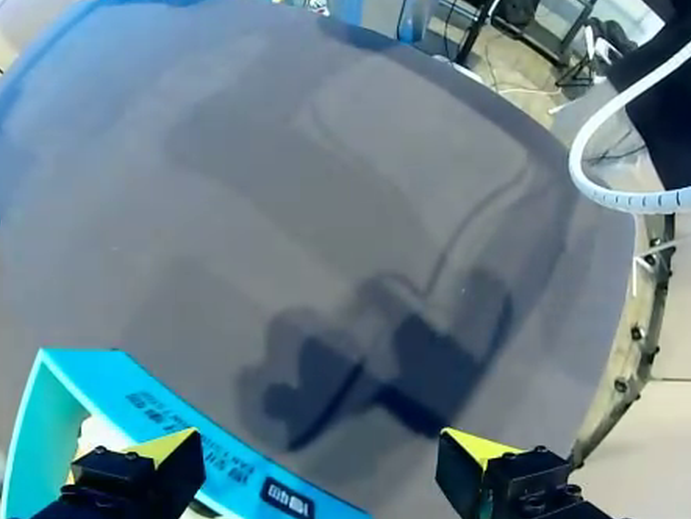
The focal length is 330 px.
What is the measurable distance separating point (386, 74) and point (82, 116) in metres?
0.531

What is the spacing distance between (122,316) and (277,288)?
0.662 feet

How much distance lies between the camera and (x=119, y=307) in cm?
33.9

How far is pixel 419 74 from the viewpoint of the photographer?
47.2cm

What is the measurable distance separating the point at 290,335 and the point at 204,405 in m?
0.129

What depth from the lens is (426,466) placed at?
32.1 centimetres

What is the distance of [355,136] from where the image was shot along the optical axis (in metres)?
0.424

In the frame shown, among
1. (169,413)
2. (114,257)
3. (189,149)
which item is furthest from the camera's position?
(189,149)

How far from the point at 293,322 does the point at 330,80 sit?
0.359 m

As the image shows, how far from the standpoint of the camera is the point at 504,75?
1.563 m

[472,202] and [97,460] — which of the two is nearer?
[97,460]

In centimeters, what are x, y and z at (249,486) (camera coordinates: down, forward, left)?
(19.3, 22.5, 8.1)

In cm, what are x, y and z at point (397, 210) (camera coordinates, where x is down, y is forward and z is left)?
(-6.1, 40.0, -6.4)

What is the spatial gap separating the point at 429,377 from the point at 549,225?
0.287 meters

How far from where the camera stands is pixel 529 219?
0.418 metres

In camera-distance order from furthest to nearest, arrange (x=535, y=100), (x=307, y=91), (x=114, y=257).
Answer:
1. (x=535, y=100)
2. (x=307, y=91)
3. (x=114, y=257)

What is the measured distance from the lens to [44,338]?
31.4 cm

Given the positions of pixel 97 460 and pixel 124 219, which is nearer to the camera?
pixel 97 460

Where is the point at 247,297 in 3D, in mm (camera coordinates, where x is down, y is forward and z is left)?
(41, 356, 109)

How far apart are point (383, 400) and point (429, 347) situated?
0.260 ft

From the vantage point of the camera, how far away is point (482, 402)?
0.347 meters

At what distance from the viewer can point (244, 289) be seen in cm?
35.8
